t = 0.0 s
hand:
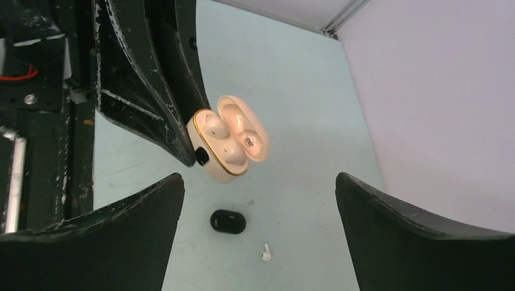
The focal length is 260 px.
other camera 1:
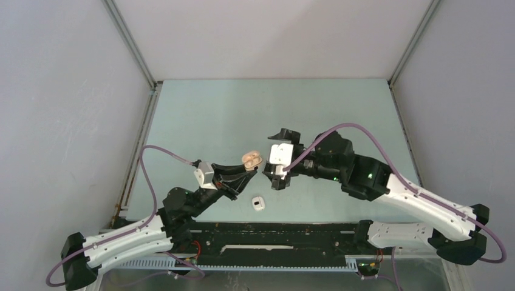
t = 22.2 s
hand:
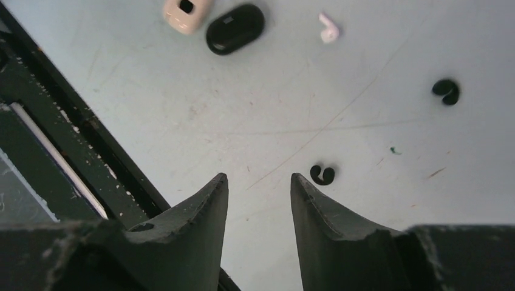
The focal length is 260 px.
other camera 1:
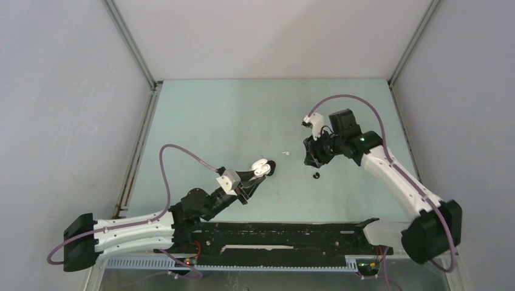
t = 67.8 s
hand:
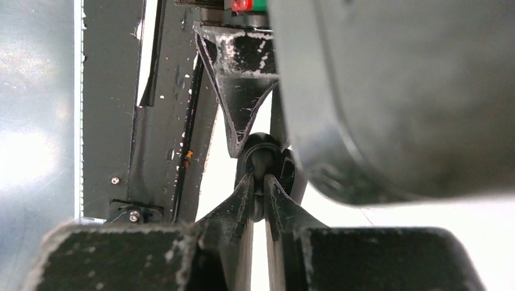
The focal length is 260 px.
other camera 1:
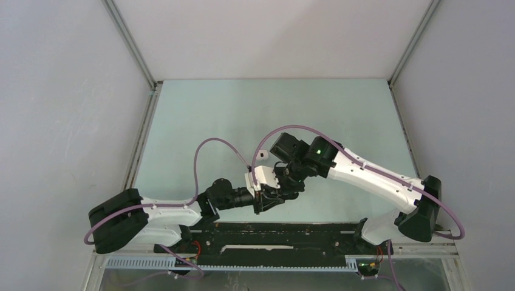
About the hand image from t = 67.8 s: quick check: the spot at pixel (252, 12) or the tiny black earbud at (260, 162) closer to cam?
The spot at pixel (252, 12)
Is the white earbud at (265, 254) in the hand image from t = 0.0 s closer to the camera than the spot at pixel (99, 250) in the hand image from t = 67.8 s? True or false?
False
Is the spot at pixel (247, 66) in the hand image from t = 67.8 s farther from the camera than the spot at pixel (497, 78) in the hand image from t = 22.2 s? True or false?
False
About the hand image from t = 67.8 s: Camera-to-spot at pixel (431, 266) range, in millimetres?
31 millimeters
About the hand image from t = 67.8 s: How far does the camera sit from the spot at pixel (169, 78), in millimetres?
291 millimeters
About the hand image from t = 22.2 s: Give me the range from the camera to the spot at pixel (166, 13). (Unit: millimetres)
279 millimeters
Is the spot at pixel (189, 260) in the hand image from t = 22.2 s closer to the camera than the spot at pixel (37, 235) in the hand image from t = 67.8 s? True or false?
True
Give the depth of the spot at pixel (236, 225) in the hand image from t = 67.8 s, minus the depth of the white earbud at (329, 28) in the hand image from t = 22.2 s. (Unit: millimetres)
-192 millimeters
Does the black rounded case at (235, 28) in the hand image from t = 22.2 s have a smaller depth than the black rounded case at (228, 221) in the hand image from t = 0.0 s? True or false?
True
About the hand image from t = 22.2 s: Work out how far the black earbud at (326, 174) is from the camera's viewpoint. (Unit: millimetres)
281 millimeters
